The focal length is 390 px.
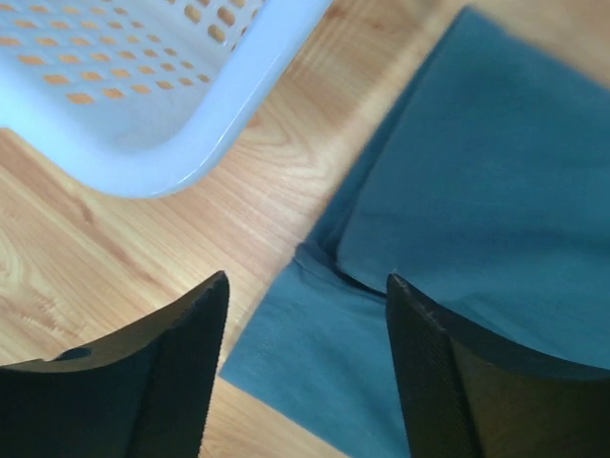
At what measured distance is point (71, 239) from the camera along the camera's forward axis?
0.836 ft

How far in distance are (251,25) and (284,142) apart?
0.11 meters

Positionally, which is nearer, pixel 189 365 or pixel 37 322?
pixel 189 365

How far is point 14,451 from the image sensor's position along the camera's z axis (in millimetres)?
47

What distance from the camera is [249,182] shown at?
0.22m

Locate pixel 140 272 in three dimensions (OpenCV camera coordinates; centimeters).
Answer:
(-10.6, 2.8, 24.8)

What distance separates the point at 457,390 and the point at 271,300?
0.16 metres

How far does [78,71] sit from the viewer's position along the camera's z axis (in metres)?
0.14

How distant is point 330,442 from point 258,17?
24.3cm

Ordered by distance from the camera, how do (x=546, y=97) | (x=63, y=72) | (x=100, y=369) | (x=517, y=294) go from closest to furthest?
1. (x=100, y=369)
2. (x=63, y=72)
3. (x=546, y=97)
4. (x=517, y=294)

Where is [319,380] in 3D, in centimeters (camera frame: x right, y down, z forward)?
(0.9, 9.3, 23.5)

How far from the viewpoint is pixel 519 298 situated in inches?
7.72

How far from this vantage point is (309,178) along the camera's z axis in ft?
0.68

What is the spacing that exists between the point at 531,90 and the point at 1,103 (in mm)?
203

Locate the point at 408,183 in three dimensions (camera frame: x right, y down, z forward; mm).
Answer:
(53, -23, 196)

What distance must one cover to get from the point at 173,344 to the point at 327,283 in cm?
13.5

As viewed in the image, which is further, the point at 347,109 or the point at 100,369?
the point at 347,109

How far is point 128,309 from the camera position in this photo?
25.8 cm

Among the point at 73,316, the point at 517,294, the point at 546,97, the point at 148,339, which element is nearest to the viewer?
the point at 148,339

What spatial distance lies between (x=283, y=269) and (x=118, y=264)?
0.368 feet

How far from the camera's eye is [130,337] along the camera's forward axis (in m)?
0.09

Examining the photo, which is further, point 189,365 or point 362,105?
point 362,105

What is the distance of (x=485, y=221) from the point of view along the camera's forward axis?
19.1cm
